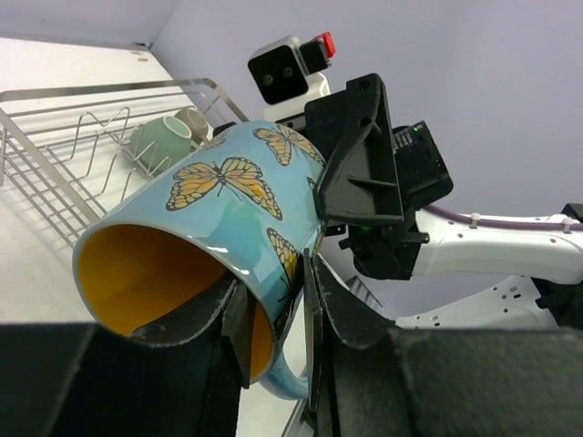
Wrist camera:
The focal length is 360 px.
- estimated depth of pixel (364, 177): 8.6 inches
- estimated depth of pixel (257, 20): 29.5 inches
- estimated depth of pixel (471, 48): 24.6 inches
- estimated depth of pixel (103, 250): 5.7 inches
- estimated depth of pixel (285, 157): 6.6 inches
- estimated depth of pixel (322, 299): 3.8 inches
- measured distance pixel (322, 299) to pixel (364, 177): 5.3 inches
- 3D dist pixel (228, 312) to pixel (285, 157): 3.8 inches
